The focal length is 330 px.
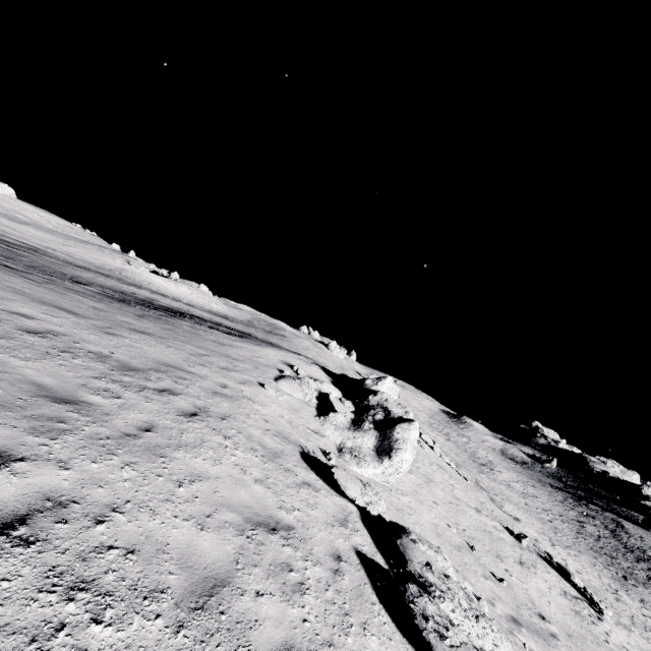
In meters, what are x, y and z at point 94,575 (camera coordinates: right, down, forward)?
(-2.30, 2.48, 3.23)

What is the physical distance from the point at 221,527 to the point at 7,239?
34.0 m

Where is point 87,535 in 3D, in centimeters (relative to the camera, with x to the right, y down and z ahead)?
(-259, 229, 355)

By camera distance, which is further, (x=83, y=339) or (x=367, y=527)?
(x=83, y=339)

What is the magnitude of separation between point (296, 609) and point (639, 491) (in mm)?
108259

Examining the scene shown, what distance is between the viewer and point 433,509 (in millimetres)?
13117

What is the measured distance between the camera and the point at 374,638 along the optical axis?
4.57 m

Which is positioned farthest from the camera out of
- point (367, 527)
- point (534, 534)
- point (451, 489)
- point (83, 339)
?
point (534, 534)

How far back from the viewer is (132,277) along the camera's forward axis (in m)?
37.9

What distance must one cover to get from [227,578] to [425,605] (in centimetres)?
342

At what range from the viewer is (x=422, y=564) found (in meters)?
6.71

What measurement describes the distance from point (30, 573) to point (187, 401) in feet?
16.5

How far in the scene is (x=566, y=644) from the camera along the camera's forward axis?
9.80m

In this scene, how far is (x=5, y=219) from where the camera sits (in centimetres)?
3619

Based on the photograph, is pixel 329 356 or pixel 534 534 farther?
pixel 329 356

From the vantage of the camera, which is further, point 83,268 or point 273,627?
point 83,268

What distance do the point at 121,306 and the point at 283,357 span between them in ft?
27.8

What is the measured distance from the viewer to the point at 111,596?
3156 millimetres

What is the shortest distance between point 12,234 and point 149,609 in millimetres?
40095

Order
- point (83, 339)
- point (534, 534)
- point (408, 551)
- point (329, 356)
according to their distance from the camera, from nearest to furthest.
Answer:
1. point (408, 551)
2. point (83, 339)
3. point (534, 534)
4. point (329, 356)

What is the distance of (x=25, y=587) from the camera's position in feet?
9.34

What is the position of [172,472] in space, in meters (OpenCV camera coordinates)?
(-2.44, 2.34, 5.18)

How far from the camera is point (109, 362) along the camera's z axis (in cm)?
788
